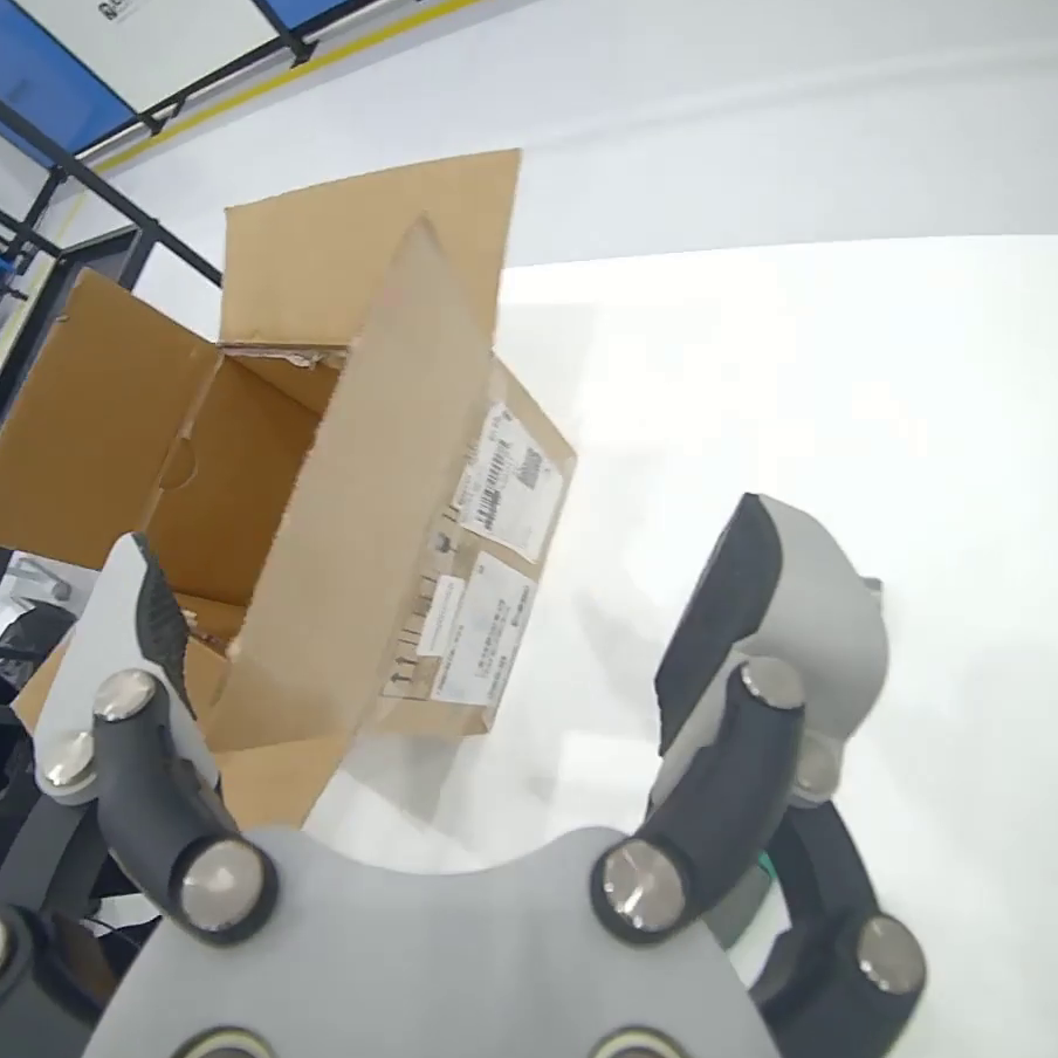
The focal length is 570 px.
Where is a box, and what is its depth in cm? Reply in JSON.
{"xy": [350, 507], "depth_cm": 25.3}
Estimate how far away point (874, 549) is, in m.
0.338
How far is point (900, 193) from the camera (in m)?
1.012
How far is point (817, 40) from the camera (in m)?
1.236
